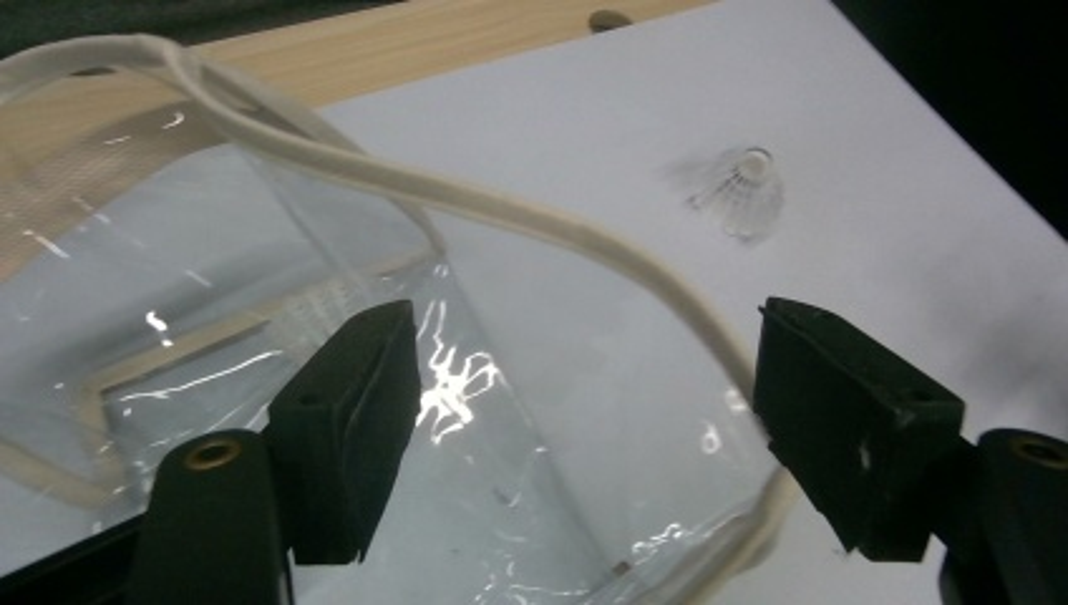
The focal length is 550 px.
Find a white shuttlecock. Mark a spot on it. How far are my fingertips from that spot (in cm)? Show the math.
Where the fingertips would meet: pixel (581, 338), depth ≈ 11.4 cm
White shuttlecock: pixel (739, 195), depth ≈ 43.6 cm
Forward = object depth - fingertip depth = 43.6 - 11.4 = 32.2 cm
Right of the fingertips ≈ 15.4 cm
Down from the fingertips ≈ -9.3 cm
Distance = sqrt(forward^2 + right^2 + down^2) = sqrt(32.2^2 + 15.4^2 + (-9.3)^2) = 36.9 cm
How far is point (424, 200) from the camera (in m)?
0.155
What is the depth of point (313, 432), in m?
0.066
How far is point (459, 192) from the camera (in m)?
0.153
